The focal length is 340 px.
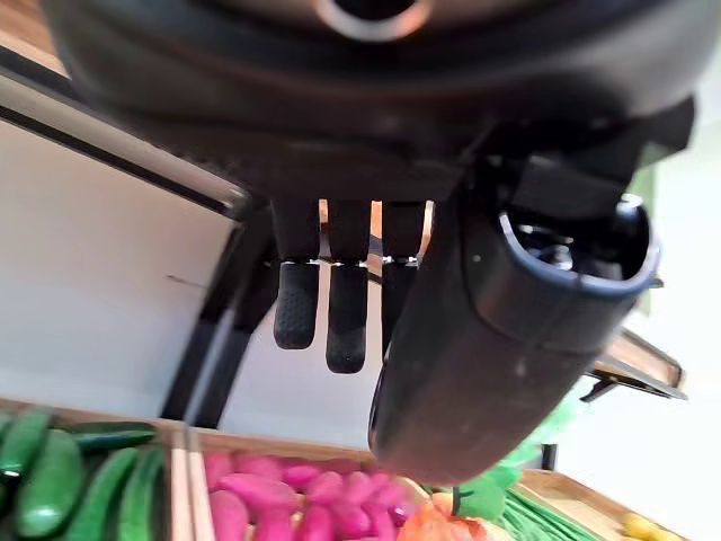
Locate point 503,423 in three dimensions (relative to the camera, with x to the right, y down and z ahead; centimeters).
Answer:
(2.7, 3.0, 7.5)

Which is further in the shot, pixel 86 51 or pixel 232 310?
pixel 232 310

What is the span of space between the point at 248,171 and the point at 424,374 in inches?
2.11

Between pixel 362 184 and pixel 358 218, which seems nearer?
pixel 362 184

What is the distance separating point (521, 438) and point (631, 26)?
0.256 ft

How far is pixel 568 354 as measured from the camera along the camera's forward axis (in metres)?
0.061

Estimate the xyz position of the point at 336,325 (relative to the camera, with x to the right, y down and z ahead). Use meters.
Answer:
(-0.020, 0.019, 0.163)

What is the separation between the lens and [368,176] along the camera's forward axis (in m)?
0.062

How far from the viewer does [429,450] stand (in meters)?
0.089

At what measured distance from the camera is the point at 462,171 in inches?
2.28

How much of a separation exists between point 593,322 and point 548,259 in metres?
0.013

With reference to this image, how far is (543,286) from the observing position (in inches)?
2.05

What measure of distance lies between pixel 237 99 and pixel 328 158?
0.016 meters

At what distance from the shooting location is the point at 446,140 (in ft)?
0.173

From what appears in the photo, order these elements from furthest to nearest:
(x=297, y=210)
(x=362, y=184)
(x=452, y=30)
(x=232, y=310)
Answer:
(x=232, y=310) → (x=297, y=210) → (x=362, y=184) → (x=452, y=30)

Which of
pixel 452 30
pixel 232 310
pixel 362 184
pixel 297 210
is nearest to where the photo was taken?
pixel 452 30

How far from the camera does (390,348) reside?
0.085m

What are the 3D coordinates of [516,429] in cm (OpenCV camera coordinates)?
(3.1, 3.2, 7.7)

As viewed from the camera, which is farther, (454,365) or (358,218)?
(358,218)

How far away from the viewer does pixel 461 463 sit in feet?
0.298

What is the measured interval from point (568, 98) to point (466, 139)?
0.045 ft

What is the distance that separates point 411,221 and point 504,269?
0.094 meters

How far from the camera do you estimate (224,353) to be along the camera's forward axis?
0.644m
